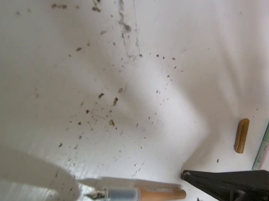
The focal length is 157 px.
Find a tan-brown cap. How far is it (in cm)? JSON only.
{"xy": [242, 136], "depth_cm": 26.6}
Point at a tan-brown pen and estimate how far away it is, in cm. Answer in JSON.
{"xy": [142, 193], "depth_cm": 13.0}
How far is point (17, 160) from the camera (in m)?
0.075
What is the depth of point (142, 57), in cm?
10.7
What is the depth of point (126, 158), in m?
0.119
